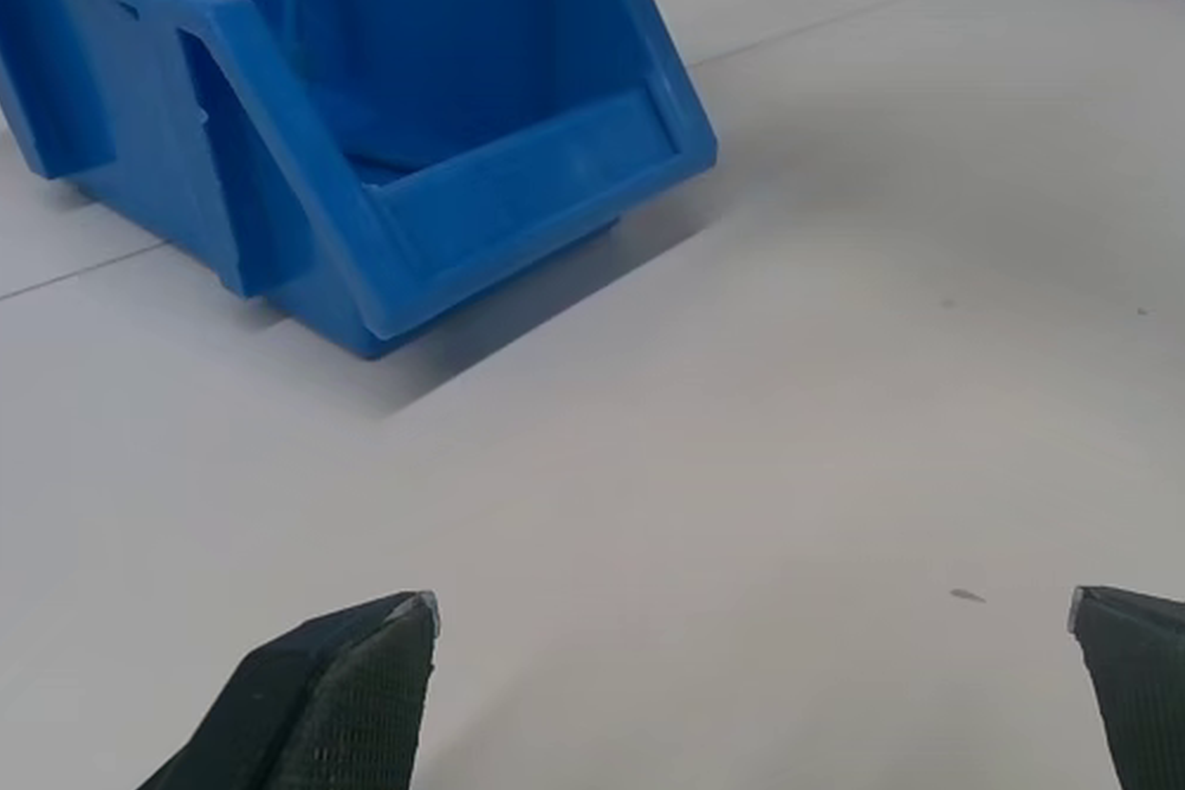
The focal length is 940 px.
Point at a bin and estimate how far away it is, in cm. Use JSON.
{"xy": [240, 136], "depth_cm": 19.3}
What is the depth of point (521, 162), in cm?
21.4
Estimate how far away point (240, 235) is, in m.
0.205
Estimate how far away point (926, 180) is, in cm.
32.3
